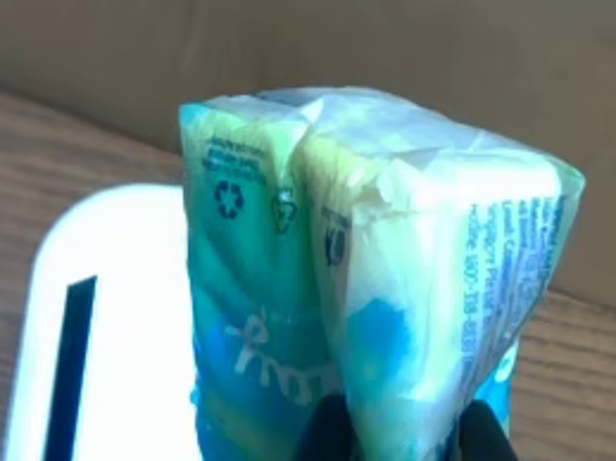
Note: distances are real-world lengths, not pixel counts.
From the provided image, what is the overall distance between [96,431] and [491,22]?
0.15 meters

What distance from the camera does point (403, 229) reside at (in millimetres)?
76

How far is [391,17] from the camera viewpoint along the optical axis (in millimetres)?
235

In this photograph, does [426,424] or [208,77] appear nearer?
[426,424]

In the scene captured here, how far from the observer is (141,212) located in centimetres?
19.4

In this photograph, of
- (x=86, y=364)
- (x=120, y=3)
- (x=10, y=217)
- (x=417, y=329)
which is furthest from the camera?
(x=10, y=217)

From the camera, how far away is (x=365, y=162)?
8.2 centimetres

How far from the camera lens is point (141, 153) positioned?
0.31 metres

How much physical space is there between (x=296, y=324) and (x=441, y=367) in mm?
24

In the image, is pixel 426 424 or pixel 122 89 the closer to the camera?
pixel 426 424

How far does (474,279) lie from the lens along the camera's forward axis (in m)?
0.08

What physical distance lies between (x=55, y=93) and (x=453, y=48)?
0.520 ft

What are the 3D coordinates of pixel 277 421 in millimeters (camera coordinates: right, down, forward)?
(-3, 25, 106)

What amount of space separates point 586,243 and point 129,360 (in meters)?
0.19

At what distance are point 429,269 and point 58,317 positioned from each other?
0.13 meters

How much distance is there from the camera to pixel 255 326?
0.339ft

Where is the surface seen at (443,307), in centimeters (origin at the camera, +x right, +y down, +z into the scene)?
(1.4, 0.8, 7.9)

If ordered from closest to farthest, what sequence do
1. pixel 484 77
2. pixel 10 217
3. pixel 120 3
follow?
pixel 484 77 → pixel 120 3 → pixel 10 217

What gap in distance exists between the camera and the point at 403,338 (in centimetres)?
7.9

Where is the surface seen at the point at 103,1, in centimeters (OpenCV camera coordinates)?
(-6.7, -7.7, 26.5)

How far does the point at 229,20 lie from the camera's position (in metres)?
0.26

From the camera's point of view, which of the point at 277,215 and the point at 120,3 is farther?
the point at 120,3
